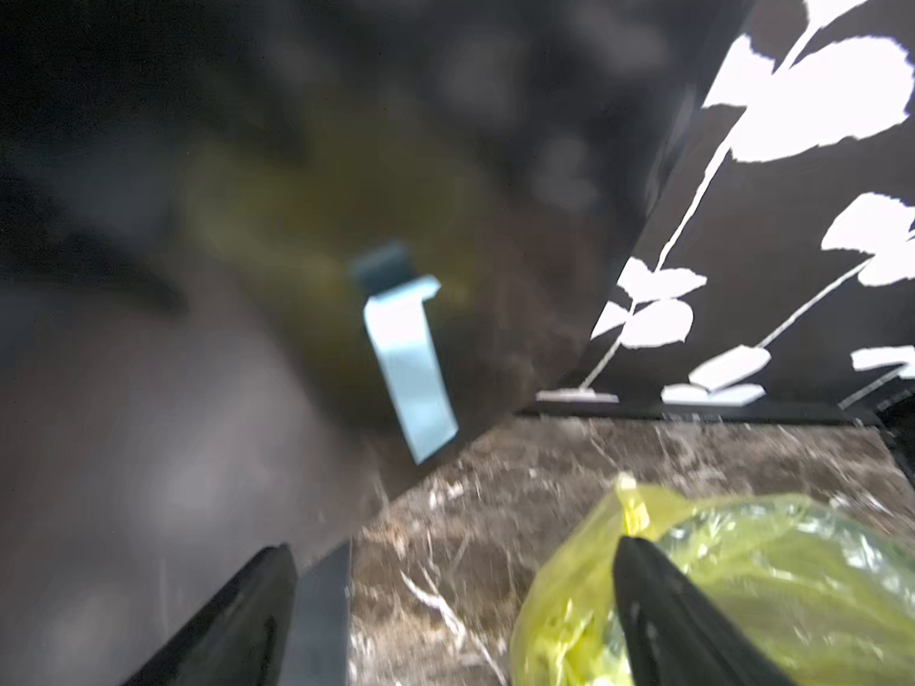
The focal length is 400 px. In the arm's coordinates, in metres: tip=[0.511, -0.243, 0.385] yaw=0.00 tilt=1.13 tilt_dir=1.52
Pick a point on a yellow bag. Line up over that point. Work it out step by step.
Yellow bag: pixel (875, 626)
Going straight down, the gripper lands at: (406, 640)
Gap right in the image ≈ 0.248 m
Gap up in the image ≈ -0.002 m
Image right, in the arm's axes = (cos(yaw), sin(yaw)) = (cos(0.00), sin(0.00)) = (1.000, 0.000)
Image up, in the arm's axes = (-sin(yaw), cos(yaw)) = (0.000, 1.000)
Move = gap right × image right + gap up × image up = 0.248 × (1.000, 0.000) + (-0.002) × (0.000, 1.000) = (0.248, -0.002) m
Target = tip + move = (0.511, -0.243) + (0.248, -0.002) = (0.759, -0.245) m
Length of the move = √(0.248² + (-0.002)²) = 0.248 m
Lined up to begin with (within 0.02 m)? 0.248 ≥ 0.02, so no
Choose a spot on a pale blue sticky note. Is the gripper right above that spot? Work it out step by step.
Pale blue sticky note: pixel (397, 327)
Going straight down, the gripper lands at: (406, 640)
Gap right in the image ≈ -0.017 m
Gap up in the image ≈ 0.066 m
Image right, in the arm's axes = (cos(yaw), sin(yaw)) = (cos(0.00), sin(0.00)) = (1.000, 0.000)
Image up, in the arm's axes = (-sin(yaw), cos(yaw)) = (0.000, 1.000)
Move = gap right × image right + gap up × image up = -0.017 × (1.000, 0.000) + 0.066 × (0.000, 1.000) = (-0.017, 0.066) m
Target = tip + move = (0.511, -0.243) + (-0.017, 0.066) = (0.494, -0.177) m
Length of the move = √((-0.017)² + 0.066²) = 0.068 m
Lined up (within 0.02 m)? 0.068 ≥ 0.02, so no
